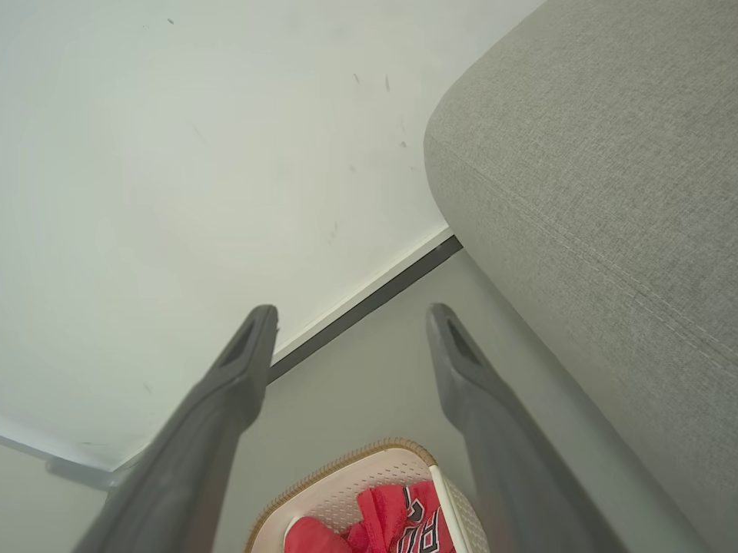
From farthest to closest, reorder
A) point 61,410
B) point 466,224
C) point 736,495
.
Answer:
point 61,410, point 466,224, point 736,495

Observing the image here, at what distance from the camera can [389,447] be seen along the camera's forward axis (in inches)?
16.84

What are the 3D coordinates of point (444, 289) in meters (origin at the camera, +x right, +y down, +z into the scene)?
(0.147, 0.027, 0.727)

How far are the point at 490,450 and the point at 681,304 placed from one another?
0.563 ft

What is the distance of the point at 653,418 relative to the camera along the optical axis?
0.662 ft

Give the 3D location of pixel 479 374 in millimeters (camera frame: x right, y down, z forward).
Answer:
(24, 22, 81)

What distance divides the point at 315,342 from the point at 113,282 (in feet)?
1.346

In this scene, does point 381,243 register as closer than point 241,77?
No

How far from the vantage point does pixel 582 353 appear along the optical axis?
0.846ft

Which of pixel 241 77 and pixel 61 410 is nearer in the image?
pixel 241 77

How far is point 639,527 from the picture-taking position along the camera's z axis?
0.355 metres

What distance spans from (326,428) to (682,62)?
0.689m

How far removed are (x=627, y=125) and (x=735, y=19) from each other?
0.274 feet

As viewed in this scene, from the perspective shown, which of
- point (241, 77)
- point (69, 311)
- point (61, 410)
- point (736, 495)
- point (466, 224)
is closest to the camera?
point (736, 495)

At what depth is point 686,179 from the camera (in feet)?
0.629

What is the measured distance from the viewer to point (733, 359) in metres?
0.155

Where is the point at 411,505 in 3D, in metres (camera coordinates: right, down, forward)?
(0.054, 0.294, 0.450)

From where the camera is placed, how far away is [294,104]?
1.874ft

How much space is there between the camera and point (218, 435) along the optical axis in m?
0.071

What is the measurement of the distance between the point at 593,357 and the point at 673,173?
4.67 inches

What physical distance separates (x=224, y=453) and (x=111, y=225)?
686 mm

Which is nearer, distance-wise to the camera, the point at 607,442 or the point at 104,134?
the point at 607,442

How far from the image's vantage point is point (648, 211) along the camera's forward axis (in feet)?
0.663
